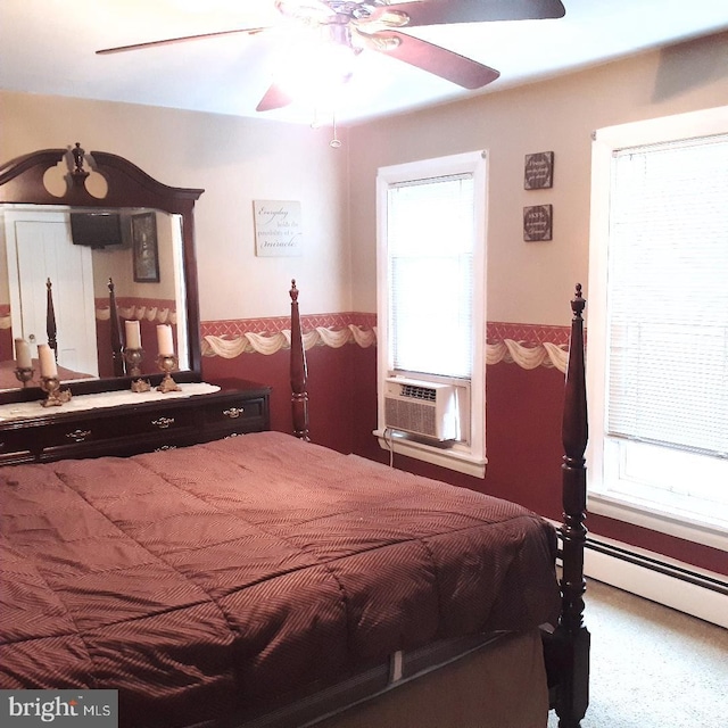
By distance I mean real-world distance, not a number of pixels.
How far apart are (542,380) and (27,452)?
243 cm

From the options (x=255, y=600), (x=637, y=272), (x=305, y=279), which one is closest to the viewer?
(x=255, y=600)

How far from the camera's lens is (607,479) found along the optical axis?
11.3ft

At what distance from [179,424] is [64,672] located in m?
2.25

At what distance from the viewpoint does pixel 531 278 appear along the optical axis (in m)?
3.66

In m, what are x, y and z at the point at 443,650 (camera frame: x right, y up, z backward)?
(0.22, -0.79, -2.03)

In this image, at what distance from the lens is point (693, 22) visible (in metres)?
2.68

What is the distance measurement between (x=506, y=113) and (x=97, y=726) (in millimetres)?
3246

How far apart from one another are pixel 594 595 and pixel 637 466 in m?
0.62

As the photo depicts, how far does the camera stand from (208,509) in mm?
2289

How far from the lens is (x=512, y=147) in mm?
3689

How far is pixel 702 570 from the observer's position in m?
3.09

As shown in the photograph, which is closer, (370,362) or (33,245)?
(33,245)

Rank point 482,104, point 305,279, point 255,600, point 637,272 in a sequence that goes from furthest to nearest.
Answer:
point 305,279 > point 482,104 > point 637,272 > point 255,600

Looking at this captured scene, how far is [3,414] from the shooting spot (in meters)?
3.27

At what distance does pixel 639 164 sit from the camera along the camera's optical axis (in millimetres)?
3178

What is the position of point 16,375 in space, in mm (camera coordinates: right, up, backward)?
(-1675, -58, -3533)

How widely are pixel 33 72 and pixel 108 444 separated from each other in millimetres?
1679

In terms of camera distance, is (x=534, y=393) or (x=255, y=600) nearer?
(x=255, y=600)

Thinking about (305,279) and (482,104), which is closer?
(482,104)

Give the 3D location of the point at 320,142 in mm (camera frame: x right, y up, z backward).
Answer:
(-272, 1373, -4547)

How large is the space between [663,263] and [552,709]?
1843 millimetres

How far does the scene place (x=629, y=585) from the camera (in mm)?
3330
